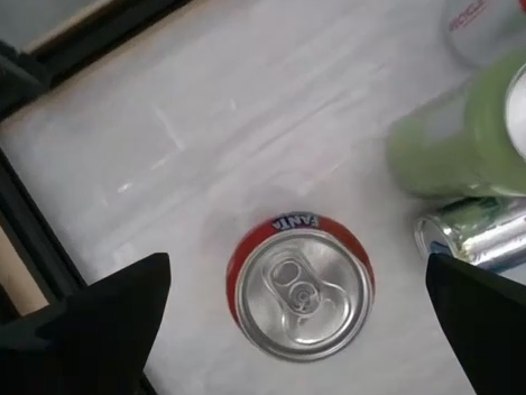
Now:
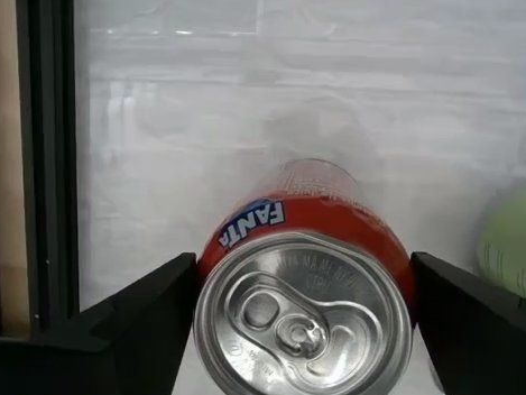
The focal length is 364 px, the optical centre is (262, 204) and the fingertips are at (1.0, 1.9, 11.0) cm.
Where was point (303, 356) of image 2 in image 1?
[302, 311]
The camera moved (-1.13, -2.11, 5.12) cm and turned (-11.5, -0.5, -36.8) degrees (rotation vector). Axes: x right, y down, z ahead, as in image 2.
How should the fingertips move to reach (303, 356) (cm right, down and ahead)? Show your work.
Match in image 1: (302, 311)
Lens distortion: small
Without the rotation = (302, 311) rotated by (11.5, 0.5, 36.8) degrees = (256, 243)
Parallax in y = 243 - 356 = -113 px
Pixels from centre = 243 - 204 = 39 px
Depth = (focal length * move down - pixels from centre * move ahead) / parallax = (364 * (-2.11) - 39 * 5.12) / (-113) = (-768.04 - 199.68) / (-113) = -967.72 / (-113) = 8.6 cm
Right of the camera = (x - centre x) * depth / focal length = (303 - 262) * 8.6 / 364 = 1.0 cm
Down from the camera = (y - centre y) * depth / focal length = (356 - 204) * 8.6 / 364 = 3.6 cm
Offset = (right, down, depth) - fingertips = (1.0, 3.6, 8.6) - (1.0, 1.9, 11.0) = (0.0, 1.7, -2.4) cm
Between the fingers? maybe
